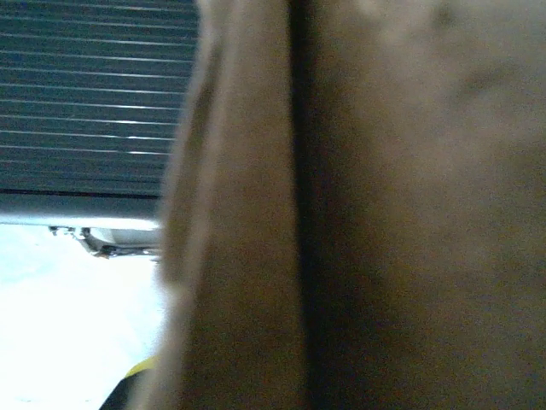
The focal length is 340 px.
1. Please tell me the depth of pixel (33, 155) as seen from the camera.
11.3 cm
2. From the camera, how far is pixel (143, 256)?
19.1 cm
3. depth of pixel (111, 71)
10.7 cm
4. Range to pixel (105, 190)?
11.6 cm
5. how far between pixel (89, 83) and pixel (143, 256)
10.9 cm
6. Who is nearer to the camera, pixel (78, 348) or pixel (89, 83)?
Pixel (89, 83)
7. what is distance of pixel (26, 168) to the camera
11.4 cm
